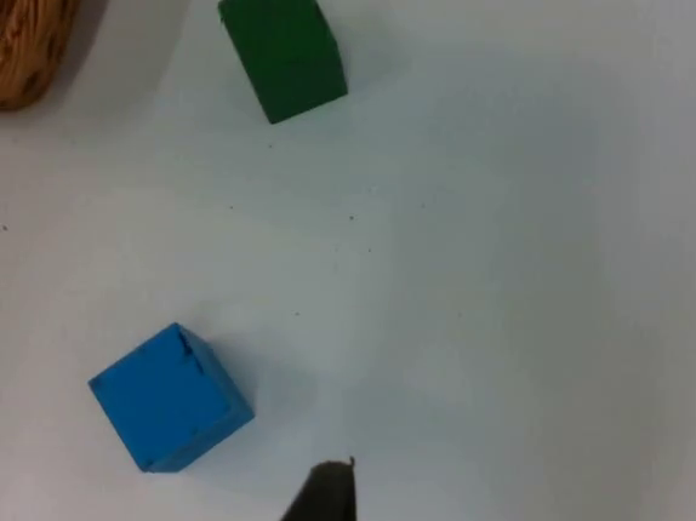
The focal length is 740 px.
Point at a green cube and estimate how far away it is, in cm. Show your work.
Pixel: (281, 55)
Edges: (243, 66), (329, 26)
Size in the image = √((329 − 243)² + (66 − 26)²) = 95 px
Physical size ≈ 4.8 cm
Depth = focal length × physical size ÷ size in the image = 740 × 4.8 ÷ 95 = 37.4 cm
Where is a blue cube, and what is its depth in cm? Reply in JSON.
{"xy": [171, 398], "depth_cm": 34.0}
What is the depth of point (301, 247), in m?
0.407
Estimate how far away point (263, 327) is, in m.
0.397
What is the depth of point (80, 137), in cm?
42.9
